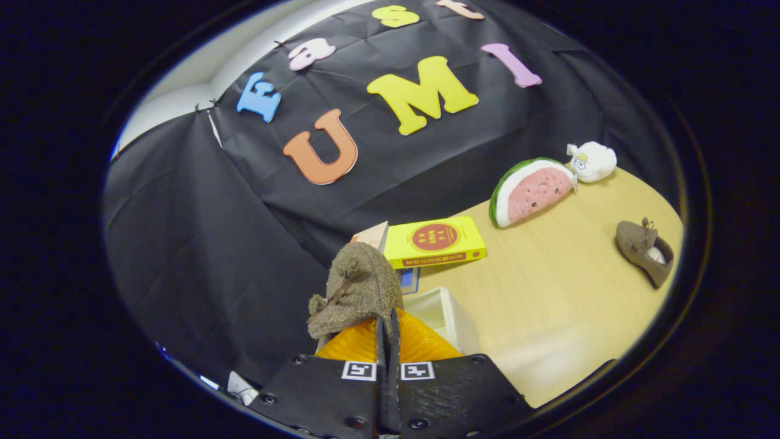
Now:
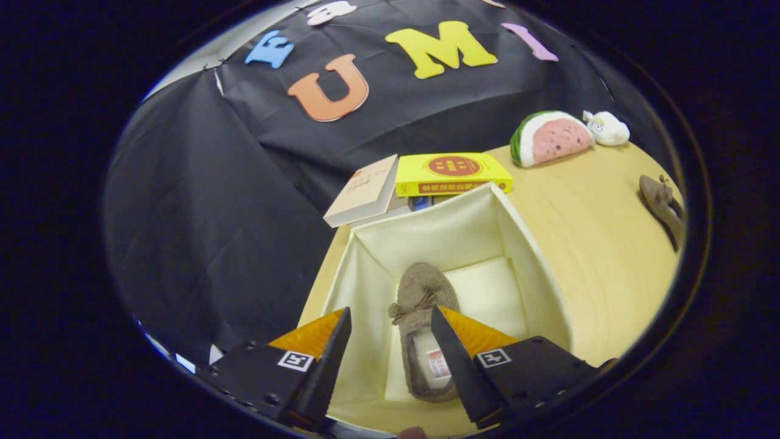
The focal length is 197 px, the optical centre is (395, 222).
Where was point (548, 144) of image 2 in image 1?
[523, 204]
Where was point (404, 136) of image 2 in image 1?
[394, 198]
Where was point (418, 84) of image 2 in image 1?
[403, 141]
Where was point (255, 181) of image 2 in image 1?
[263, 239]
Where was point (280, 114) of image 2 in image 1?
[279, 174]
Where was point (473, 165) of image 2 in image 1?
[452, 234]
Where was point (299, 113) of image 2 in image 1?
[297, 175]
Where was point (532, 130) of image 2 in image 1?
[509, 190]
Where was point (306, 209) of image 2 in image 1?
[311, 265]
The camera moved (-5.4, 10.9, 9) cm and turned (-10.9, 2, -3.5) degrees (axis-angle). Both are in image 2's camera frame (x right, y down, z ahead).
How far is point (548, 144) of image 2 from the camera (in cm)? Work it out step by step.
In image 1: (523, 204)
Lens distortion: too large to triangulate
Depth by eye ≈ 35.5 cm
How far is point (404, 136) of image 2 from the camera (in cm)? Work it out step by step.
In image 1: (394, 198)
Lens distortion: too large to triangulate
Depth by eye ≈ 69.3 cm
